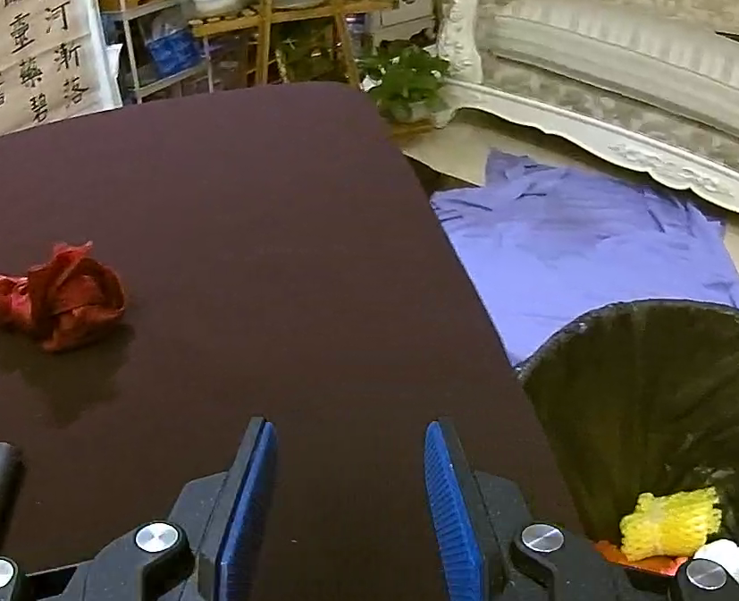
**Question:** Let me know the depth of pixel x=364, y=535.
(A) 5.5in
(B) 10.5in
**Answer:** (A)

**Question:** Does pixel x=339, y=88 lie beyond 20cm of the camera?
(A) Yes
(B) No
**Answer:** (A)

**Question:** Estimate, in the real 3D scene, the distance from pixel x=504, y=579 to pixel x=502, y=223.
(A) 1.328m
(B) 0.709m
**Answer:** (A)

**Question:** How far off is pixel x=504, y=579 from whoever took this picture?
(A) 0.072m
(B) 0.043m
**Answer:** (A)

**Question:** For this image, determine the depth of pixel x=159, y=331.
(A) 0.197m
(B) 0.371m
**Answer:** (A)

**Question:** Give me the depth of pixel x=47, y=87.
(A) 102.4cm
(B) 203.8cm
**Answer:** (A)

